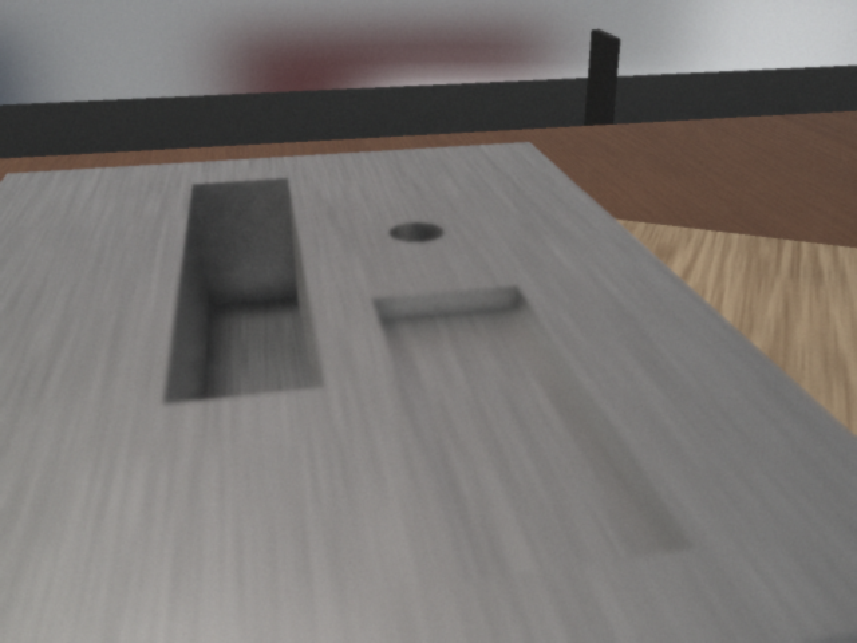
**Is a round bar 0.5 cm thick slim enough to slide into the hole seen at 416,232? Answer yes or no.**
yes

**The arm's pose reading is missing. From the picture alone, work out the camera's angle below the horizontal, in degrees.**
27

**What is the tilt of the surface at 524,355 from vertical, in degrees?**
90

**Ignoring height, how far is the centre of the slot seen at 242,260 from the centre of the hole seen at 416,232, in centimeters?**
2.9

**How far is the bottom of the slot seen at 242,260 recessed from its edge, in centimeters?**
2.6

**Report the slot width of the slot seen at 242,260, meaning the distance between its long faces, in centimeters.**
1.8

